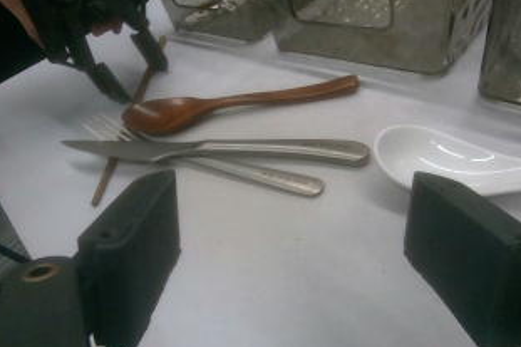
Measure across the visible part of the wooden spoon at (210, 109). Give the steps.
Physical size ≈ 17.4 cm
Endpoints: (125, 121), (355, 89)
Apparent size = sqrt((355 - 125)^2 + (121 - 89)^2) = 232 px
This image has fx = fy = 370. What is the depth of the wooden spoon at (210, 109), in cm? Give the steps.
Depth = focal length * physical size / apparent size = 370 * 17.4 / 232 = 27.7 cm
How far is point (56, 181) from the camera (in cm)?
28.3
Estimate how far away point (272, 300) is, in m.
0.17
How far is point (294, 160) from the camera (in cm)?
22.6
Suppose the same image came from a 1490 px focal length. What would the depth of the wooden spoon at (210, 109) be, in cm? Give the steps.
Depth = focal length * physical size / apparent size = 1490 * 17.4 / 232 = 111.7 cm
